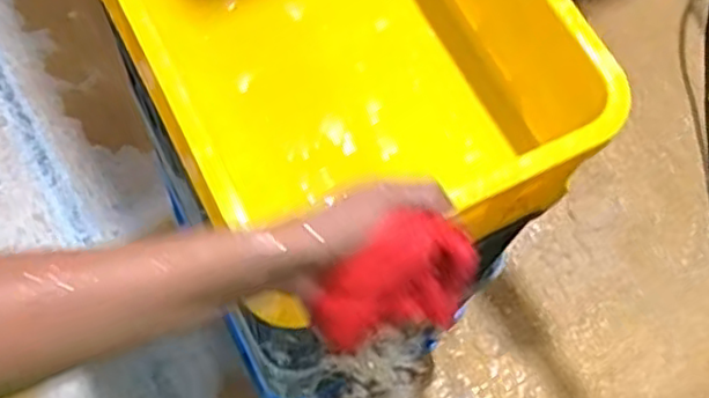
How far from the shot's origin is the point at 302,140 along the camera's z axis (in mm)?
814

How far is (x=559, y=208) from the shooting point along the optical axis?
5.229ft

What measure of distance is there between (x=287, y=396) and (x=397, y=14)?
0.607 meters

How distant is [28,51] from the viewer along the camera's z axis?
1.685 meters

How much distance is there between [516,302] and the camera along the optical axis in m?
1.525

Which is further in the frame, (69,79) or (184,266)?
(69,79)

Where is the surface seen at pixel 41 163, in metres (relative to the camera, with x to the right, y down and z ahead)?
(-0.636, -0.072, 1.586)

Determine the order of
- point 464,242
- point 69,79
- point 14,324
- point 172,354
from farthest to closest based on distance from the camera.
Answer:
point 69,79
point 172,354
point 464,242
point 14,324

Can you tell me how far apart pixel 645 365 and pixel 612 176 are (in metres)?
0.387

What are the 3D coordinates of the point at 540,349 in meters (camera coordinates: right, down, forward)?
(0.355, 0.288, 1.495)

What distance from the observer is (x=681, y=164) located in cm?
162.3

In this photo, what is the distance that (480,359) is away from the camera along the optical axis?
58.11 inches

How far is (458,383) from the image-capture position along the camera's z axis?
4.763ft

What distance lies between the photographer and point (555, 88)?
0.846 meters

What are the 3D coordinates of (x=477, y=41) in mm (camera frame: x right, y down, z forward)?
(133, -172, 852)

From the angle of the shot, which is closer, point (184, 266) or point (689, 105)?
point (184, 266)

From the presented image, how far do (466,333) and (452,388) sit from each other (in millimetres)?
109

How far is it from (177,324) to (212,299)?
24mm

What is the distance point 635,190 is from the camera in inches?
63.80

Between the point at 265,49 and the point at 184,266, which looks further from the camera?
the point at 265,49

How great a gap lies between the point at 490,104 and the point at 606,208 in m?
0.835

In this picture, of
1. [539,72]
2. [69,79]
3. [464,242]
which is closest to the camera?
[464,242]

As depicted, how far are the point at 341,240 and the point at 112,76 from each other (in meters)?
1.323
